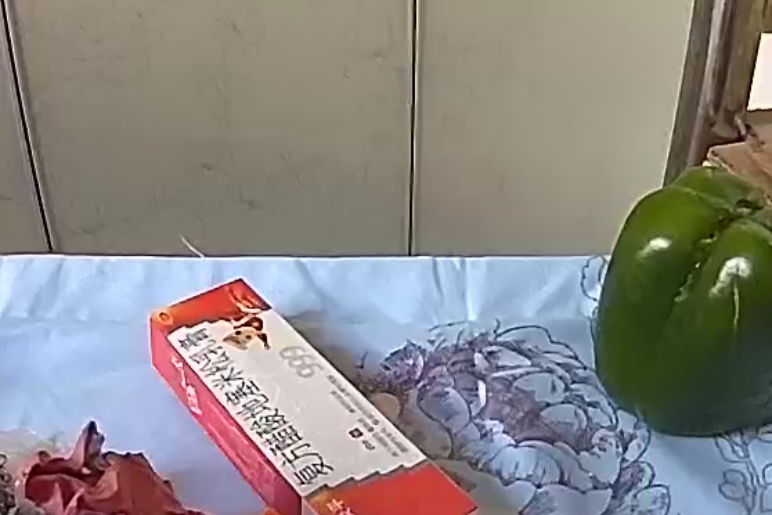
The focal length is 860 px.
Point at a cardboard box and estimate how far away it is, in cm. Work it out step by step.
Pixel: (300, 432)
Edge pixels: (251, 485), (356, 391)
Apparent size = sqrt((356 - 251)^2 + (485 - 391)^2) = 141 px
Physical size: about 4.6 cm
Distance = focal length * physical size / apparent size = 860 * 4.6 / 141 = 28.1 cm
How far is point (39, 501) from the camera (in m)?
0.193
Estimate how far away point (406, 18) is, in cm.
81.9
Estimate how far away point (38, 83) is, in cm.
74.0
